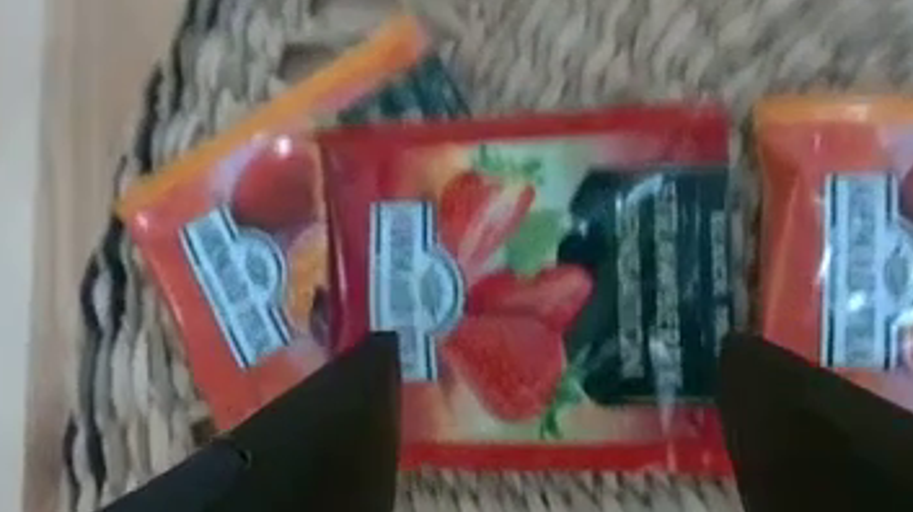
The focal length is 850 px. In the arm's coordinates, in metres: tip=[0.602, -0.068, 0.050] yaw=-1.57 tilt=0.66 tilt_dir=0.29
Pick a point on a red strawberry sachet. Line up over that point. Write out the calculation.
Red strawberry sachet: pixel (534, 228)
Where the gripper would land: (598, 385)
Gap right in the picture ~ -0.009 m
Gap up in the picture ~ 0.027 m
Picture right, in the arm's axes = (cos(yaw), sin(yaw)) = (cos(-1.57), sin(-1.57)) = (0.001, -1.000)
Picture up, in the arm's axes = (-sin(yaw), cos(yaw)) = (1.000, 0.001)
Move = gap right * picture right + gap up * picture up = -0.009 * (0.001, -1.000) + 0.027 * (1.000, 0.001) = (0.027, 0.009) m
New position = tip + move = (0.602, -0.068) + (0.027, 0.009) = (0.629, -0.059) m
Length of the move = sqrt(0.027**2 + 0.009**2) = 0.028 m
Lined up before moving (within 0.02 m)? 0.028 >= 0.02, so no
